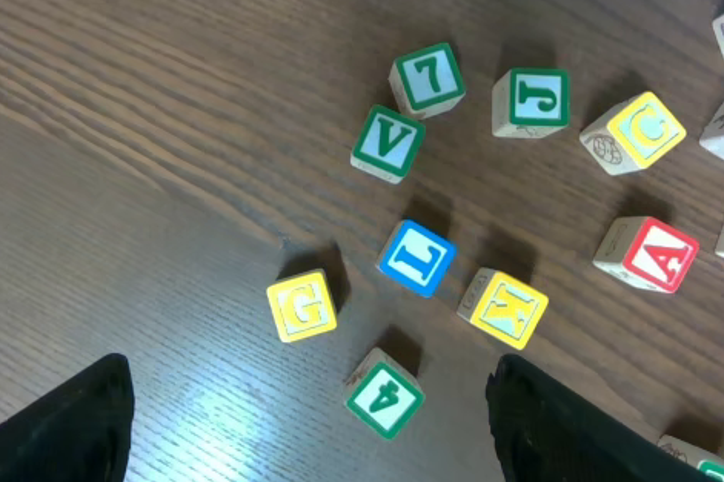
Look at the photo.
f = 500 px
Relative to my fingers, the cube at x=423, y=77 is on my right.
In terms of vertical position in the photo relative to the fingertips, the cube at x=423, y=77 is further up.
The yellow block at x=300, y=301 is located 16 centimetres from the end effector's fingertips.
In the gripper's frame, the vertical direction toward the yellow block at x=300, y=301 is down.
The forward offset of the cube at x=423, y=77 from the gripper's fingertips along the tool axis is 19 centimetres.
